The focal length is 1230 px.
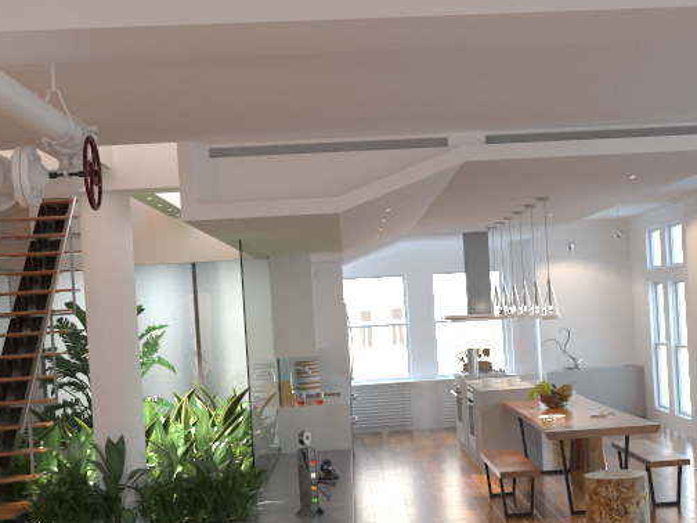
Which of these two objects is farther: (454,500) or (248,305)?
(454,500)

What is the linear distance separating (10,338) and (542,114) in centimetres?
512

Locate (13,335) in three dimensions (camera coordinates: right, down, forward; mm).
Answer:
(-2598, 584, 9834)

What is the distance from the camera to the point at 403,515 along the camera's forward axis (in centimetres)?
997

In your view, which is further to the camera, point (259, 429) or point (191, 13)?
point (259, 429)

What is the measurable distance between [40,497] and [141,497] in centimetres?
63

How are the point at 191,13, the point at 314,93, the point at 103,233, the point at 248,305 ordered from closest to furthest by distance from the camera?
the point at 191,13
the point at 314,93
the point at 103,233
the point at 248,305

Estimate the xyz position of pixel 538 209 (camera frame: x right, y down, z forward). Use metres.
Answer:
(1.75, -0.48, 11.20)

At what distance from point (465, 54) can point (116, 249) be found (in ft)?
12.7

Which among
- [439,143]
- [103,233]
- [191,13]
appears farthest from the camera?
[103,233]

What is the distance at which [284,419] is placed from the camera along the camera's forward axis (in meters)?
11.8

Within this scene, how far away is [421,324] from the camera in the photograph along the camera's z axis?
1692 cm

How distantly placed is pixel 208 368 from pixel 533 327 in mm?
5877

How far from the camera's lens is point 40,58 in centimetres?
430

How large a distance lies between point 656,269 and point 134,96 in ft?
35.0

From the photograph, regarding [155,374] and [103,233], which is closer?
[103,233]

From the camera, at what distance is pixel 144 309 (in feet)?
38.1

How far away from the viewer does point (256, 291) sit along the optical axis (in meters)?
10.1

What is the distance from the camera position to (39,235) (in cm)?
1086

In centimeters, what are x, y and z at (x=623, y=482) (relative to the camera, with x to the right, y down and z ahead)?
(194, 156, 851)

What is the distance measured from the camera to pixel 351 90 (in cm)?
563

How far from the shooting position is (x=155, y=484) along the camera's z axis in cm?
810

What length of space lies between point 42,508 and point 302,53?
14.7ft
